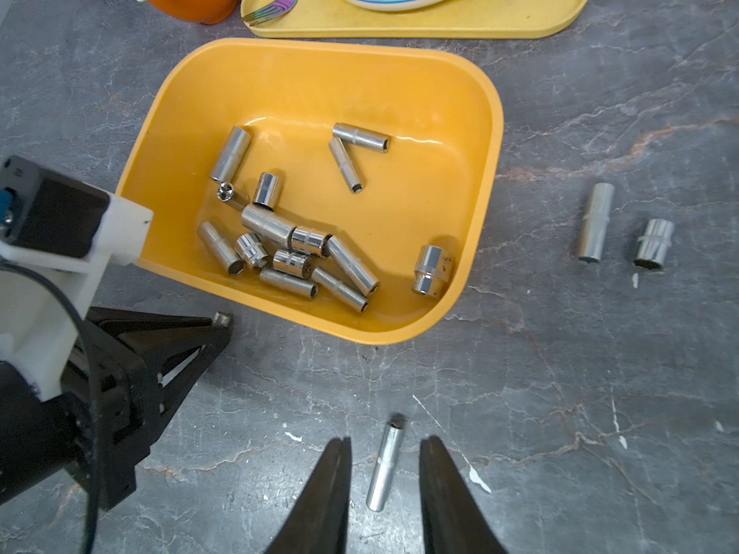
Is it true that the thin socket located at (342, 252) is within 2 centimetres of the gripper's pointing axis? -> no
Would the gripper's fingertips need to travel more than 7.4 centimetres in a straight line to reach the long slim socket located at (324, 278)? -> yes
